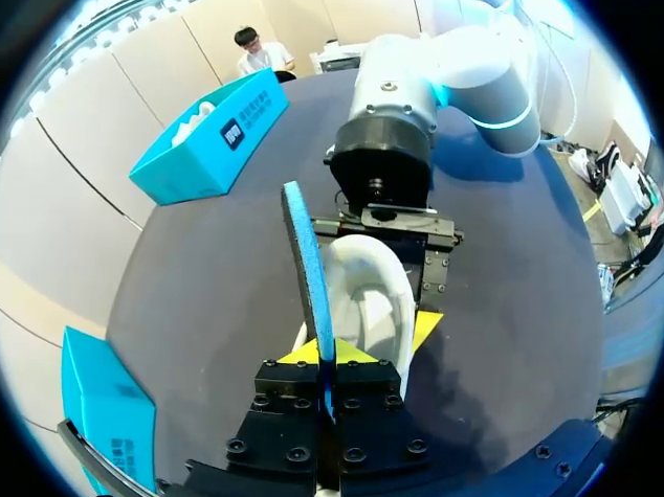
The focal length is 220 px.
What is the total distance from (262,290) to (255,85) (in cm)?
46.3

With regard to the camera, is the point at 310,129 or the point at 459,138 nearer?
the point at 459,138

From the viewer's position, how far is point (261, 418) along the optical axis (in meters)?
0.057

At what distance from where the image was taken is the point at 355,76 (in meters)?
0.563

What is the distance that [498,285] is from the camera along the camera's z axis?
0.616 feet

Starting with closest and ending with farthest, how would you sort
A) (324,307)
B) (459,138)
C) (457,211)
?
(324,307)
(457,211)
(459,138)

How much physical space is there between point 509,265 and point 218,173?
0.468 m

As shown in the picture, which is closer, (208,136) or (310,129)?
(208,136)

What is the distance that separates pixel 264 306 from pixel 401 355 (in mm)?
181

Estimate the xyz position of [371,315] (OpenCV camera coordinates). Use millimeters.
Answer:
(24, 41, 131)

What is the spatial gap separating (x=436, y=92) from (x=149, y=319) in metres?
0.557

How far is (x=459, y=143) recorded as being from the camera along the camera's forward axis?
0.991ft

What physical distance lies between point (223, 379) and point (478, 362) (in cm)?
28.3

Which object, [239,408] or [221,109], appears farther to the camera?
[221,109]

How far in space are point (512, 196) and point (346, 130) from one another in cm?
26.9

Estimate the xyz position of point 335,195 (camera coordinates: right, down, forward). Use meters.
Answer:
(0.005, -0.075, 0.304)

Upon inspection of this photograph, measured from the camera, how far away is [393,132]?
11.3 centimetres

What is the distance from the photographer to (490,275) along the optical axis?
0.641ft

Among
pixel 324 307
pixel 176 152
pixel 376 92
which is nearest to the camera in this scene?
pixel 324 307

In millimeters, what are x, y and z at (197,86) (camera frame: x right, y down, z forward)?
(-1255, -1544, 1370)

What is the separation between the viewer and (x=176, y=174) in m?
0.339

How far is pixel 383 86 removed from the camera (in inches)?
6.62

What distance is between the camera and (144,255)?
38.6 centimetres
